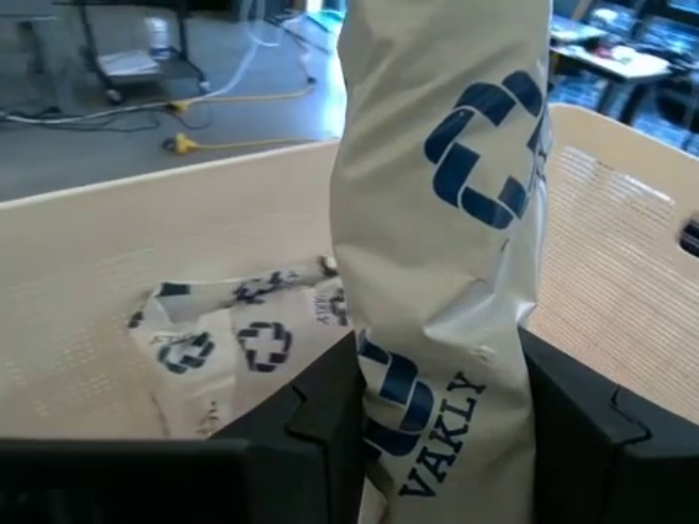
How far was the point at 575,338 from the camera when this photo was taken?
0.347 meters

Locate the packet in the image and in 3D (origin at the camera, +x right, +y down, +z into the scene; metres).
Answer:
[440, 219], at (0.016, -0.007, 0.081)

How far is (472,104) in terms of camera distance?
7.9 cm

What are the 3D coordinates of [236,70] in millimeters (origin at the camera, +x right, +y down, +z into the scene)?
(-638, -1090, 2729)

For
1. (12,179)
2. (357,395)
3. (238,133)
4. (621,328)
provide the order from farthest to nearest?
(238,133) → (12,179) → (621,328) → (357,395)

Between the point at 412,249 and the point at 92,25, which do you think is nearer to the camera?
the point at 412,249

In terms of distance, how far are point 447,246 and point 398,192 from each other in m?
0.013

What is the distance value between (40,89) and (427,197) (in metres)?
2.785

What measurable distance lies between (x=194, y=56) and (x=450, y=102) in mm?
3084

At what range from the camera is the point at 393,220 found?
0.083 metres

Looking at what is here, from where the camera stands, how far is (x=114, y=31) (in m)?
2.525

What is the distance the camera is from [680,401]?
0.959ft

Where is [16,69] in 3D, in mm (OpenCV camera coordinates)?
(-1632, -949, 2410)

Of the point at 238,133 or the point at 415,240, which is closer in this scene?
the point at 415,240

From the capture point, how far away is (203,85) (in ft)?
8.340

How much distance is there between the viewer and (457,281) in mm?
79

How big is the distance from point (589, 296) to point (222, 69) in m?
2.784

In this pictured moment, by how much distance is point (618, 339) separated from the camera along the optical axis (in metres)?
0.320
